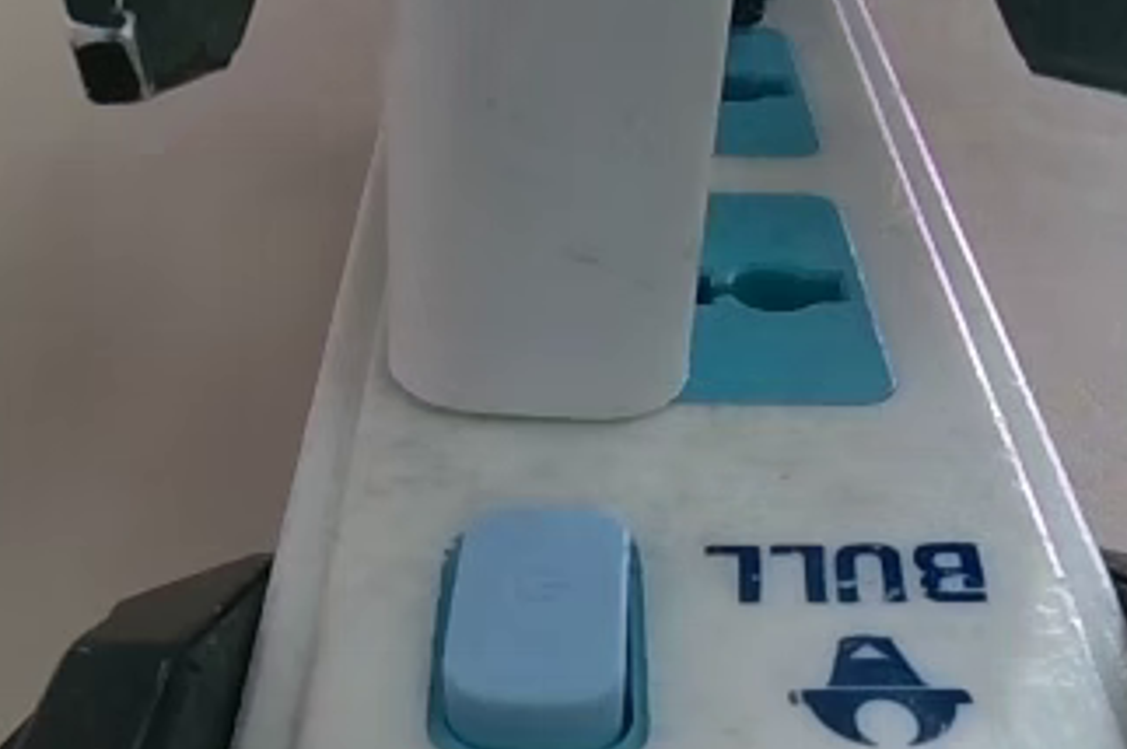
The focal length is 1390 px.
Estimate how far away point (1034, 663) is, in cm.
8.5
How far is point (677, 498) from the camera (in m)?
0.097
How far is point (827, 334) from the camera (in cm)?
11.2
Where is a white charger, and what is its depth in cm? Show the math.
Position in the image: (561, 40)
Opposite edges: (390, 36), (729, 36)
Size in the image = 729 - 390 = 339 px
True size ≈ 2.2 cm
Distance from the camera = focal length × true size / size in the image = 1390 × 2.2 / 339 = 9.0 cm
